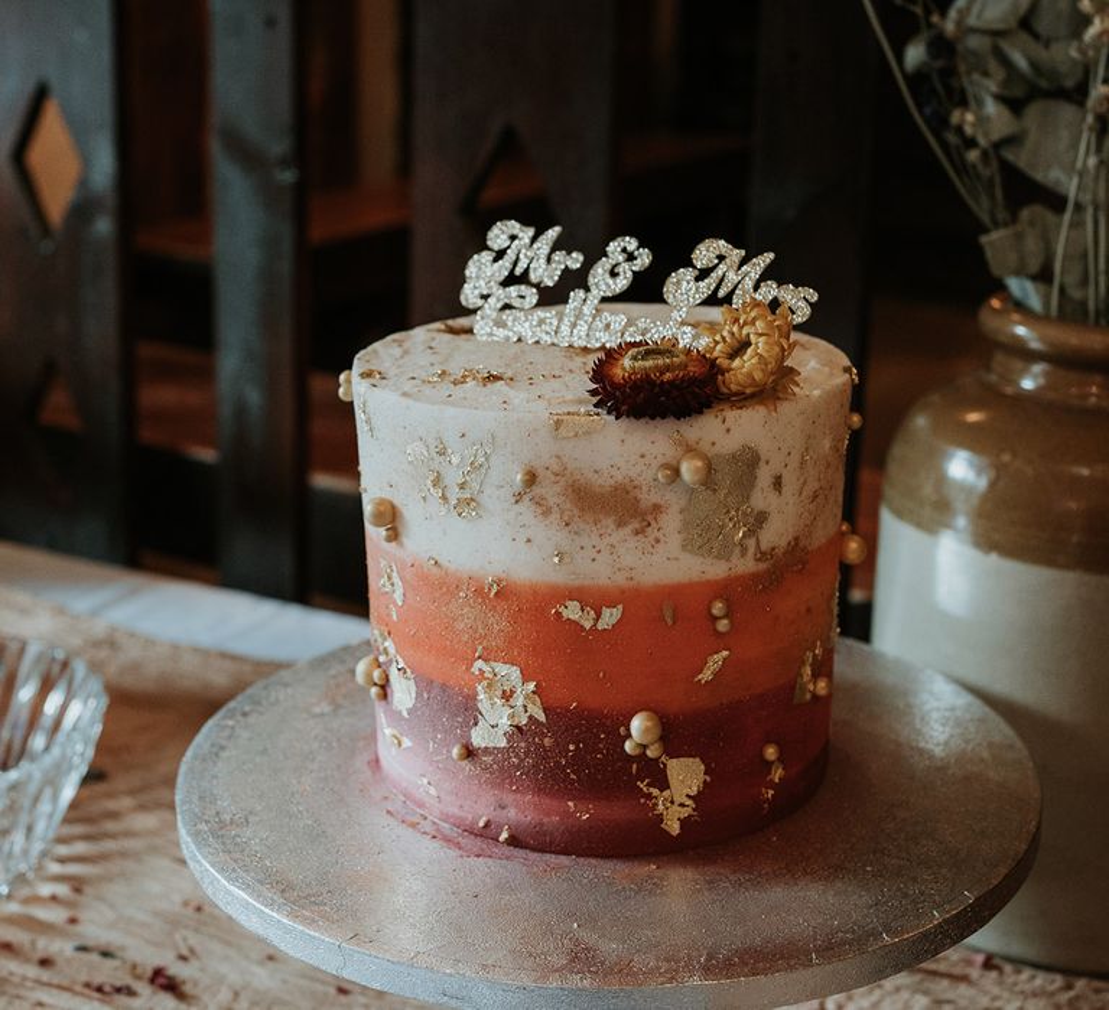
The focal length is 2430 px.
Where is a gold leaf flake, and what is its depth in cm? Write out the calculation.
Position in the image: (724, 508)
Endpoints: (703, 556), (750, 446)
Size in the image = √((750 - 703)² + (556 - 446)²) = 120 px
Actual size ≈ 3.9 cm
Depth = focal length × actual size / size in the image = 2430 × 3.9 / 120 = 79.0 cm
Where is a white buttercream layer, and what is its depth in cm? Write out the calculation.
Position in the image: (588, 465)
Endpoints: (358, 439), (839, 491)
Size in the image = √((839 - 358)² + (491 - 439)²) = 484 px
Actual size ≈ 16.1 cm
Depth = focal length × actual size / size in the image = 2430 × 16.1 / 484 = 80.8 cm
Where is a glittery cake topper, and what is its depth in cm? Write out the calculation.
Position in the image: (605, 284)
Endpoints: (464, 290), (813, 290)
Size in the image = 813 - 464 = 349 px
Actual size ≈ 12.5 cm
Depth = focal length × actual size / size in the image = 2430 × 12.5 / 349 = 87.0 cm
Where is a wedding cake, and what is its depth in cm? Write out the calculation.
Position in the image: (605, 551)
Endpoints: (597, 854), (618, 240)
Size in the image = √((618 - 597)² + (854 - 240)²) = 614 px
Actual size ≈ 20.9 cm
Depth = focal length × actual size / size in the image = 2430 × 20.9 / 614 = 82.7 cm
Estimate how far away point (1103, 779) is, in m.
0.971
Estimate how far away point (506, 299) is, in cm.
88.4
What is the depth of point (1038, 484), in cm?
95.1
